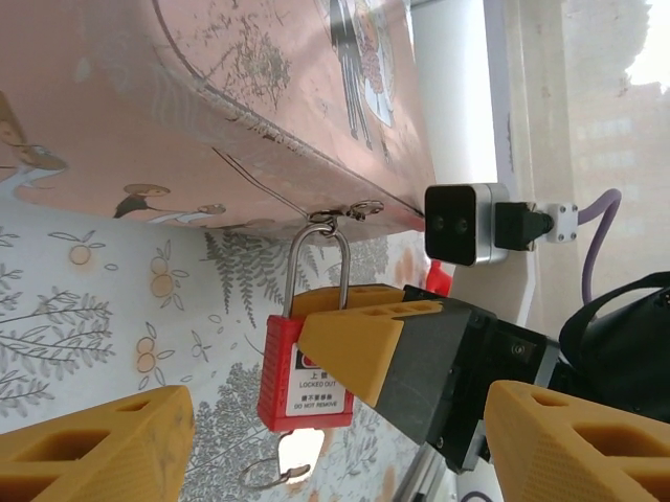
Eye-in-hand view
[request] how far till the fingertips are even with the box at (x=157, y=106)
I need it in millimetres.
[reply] about 21 millimetres
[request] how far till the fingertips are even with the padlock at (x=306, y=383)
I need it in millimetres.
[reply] about 61 millimetres
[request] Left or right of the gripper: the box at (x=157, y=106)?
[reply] left
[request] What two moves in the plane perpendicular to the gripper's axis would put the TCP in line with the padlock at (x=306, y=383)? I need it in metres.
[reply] left: 0.013 metres, down: 0.051 metres
